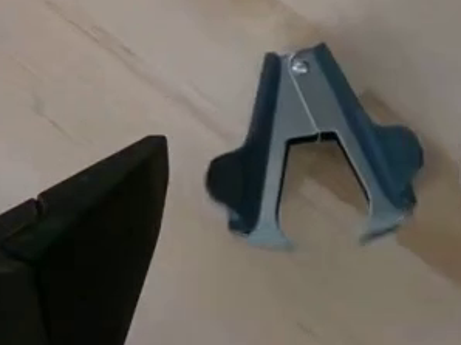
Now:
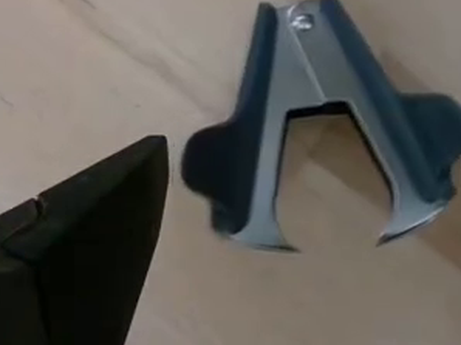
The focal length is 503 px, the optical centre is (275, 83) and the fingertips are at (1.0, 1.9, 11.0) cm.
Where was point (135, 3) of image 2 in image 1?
[165, 52]
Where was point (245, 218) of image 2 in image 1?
[254, 222]
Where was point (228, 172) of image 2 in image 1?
[241, 186]
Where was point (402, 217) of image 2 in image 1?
[376, 222]
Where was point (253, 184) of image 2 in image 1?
[261, 195]
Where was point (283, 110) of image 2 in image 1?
[285, 139]
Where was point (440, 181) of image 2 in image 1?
[404, 194]
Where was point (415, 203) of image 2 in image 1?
[385, 211]
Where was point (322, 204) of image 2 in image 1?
[317, 213]
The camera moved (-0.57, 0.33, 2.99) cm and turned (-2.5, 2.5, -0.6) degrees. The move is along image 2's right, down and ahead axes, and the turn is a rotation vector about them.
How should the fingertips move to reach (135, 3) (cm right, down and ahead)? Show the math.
Same point in image 1: (165, 52)
Lens distortion: small
Without the rotation = (165, 52) rotated by (2.5, -2.5, 0.6) degrees = (142, 28)
Disparity in y = 28 - 3 = 25 px
Pixels from centre = 28 - 83 = -55 px
Depth = (focal length * move down - pixels from centre * move ahead) / disparity = (503 * 0.33 - (-55) * 2.99) / 25 = (165.99 - (-164.45)) / 25 = 330.44 / 25 = 13.2 cm
Right of the camera = (x - centre x) * depth / focal length = (135 - 275) * 13.2 / 503 = -3.7 cm
Down from the camera = (y - centre y) * depth / focal length = (3 - 83) * 13.2 / 503 = -2.1 cm
From the fingertips = (right, down, depth) - fingertips = (-3.7, -2.1, 13.2) - (1.0, 1.9, 11.0) = (-4.7, -4.0, 2.2) cm
Between the fingers? no
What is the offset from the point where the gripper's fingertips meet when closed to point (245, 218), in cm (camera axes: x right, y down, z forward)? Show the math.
Same point in image 1: (254, 222)
Lens distortion: small
Without the rotation = (254, 222) rotated by (2.5, -2.5, 0.6) degrees = (231, 199)
Disparity in y = 199 - 218 = -19 px
Pixels from centre = 199 - 83 = 116 px
Depth = (focal length * move down - pixels from centre * move ahead) / disparity = (503 * 0.33 - 116 * 2.99) / (-19) = (165.99 - 346.84) / (-19) = -180.85 / (-19) = 9.5 cm
Right of the camera = (x - centre x) * depth / focal length = (245 - 275) * 9.5 / 503 = -0.6 cm
Down from the camera = (y - centre y) * depth / focal length = (218 - 83) * 9.5 / 503 = 2.5 cm
From the fingertips = (right, down, depth) - fingertips = (-0.6, 2.5, 9.5) - (1.0, 1.9, 11.0) = (-1.6, 0.6, -1.5) cm
Between the fingers? yes
